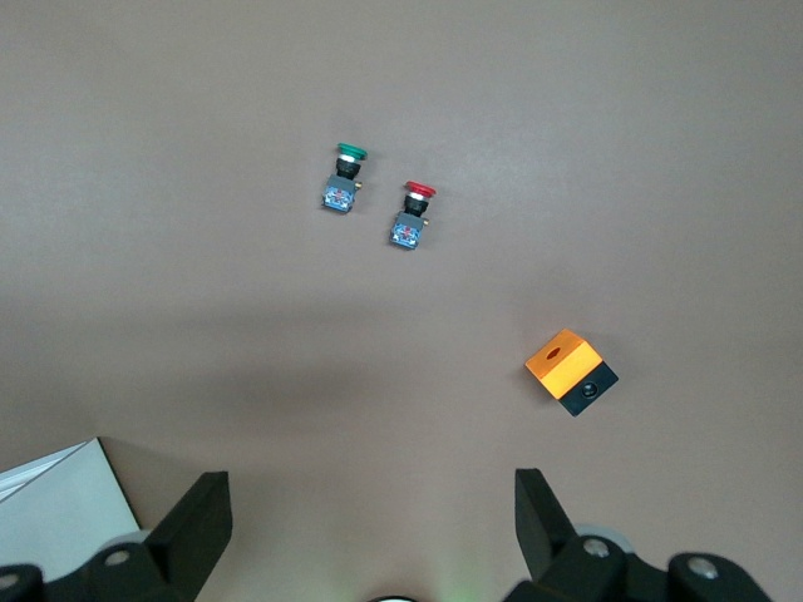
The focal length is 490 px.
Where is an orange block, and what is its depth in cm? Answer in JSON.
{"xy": [567, 358], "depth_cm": 57.1}
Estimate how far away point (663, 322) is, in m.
0.64
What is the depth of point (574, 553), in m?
0.10
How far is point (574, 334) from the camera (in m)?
0.61
